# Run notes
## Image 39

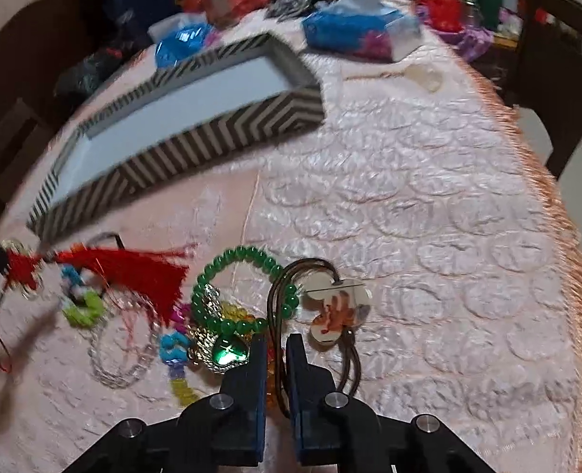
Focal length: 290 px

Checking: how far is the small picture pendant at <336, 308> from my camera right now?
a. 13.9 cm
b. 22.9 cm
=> a. 13.9 cm
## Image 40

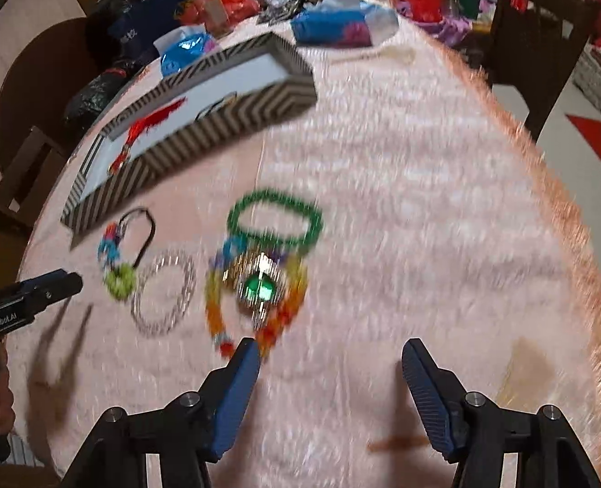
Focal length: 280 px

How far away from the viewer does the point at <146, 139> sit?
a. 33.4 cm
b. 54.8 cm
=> a. 33.4 cm
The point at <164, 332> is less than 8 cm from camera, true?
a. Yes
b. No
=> b. No
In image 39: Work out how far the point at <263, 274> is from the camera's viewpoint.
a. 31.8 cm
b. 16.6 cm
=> b. 16.6 cm
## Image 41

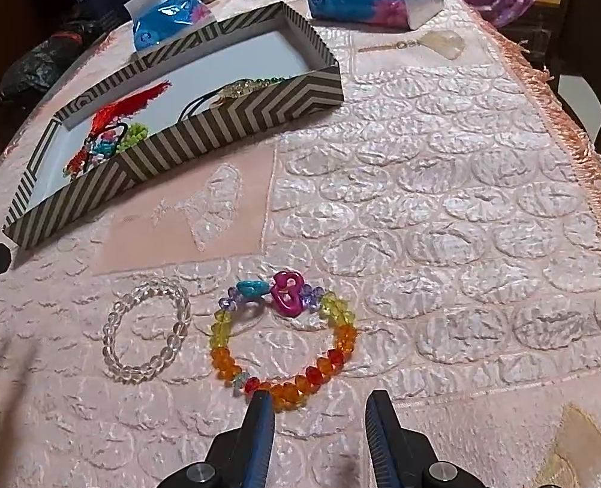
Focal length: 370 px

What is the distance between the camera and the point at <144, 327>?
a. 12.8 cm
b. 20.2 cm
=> b. 20.2 cm
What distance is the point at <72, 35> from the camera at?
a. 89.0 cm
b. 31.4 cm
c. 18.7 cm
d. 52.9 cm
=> a. 89.0 cm
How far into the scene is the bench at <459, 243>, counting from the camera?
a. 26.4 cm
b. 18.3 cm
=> b. 18.3 cm
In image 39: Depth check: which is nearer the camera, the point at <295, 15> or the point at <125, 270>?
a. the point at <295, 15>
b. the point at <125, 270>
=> b. the point at <125, 270>
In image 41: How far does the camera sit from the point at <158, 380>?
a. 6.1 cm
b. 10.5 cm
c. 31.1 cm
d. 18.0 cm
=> d. 18.0 cm
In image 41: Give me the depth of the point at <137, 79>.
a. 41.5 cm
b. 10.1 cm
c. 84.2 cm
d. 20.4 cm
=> a. 41.5 cm
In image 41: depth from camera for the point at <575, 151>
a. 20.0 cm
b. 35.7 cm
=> a. 20.0 cm
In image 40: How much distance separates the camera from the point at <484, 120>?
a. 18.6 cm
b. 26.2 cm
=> a. 18.6 cm
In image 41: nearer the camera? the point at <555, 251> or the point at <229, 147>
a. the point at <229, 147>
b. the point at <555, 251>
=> b. the point at <555, 251>
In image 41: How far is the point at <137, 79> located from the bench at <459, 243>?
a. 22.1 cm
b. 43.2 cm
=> b. 43.2 cm
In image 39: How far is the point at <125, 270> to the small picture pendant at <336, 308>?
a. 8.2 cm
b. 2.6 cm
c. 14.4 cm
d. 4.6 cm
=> c. 14.4 cm
